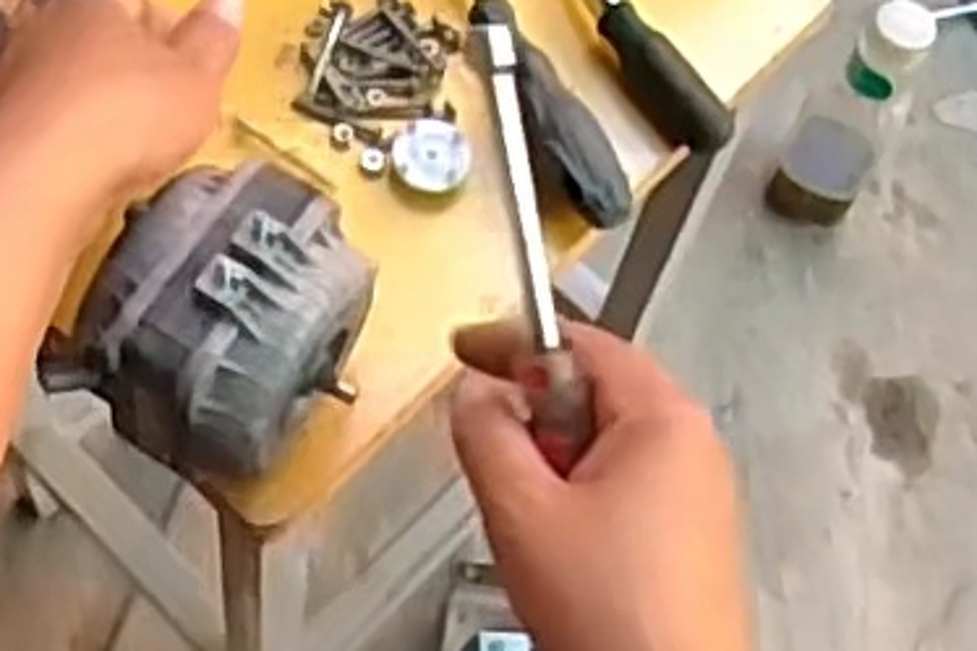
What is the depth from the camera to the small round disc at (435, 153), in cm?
56.3
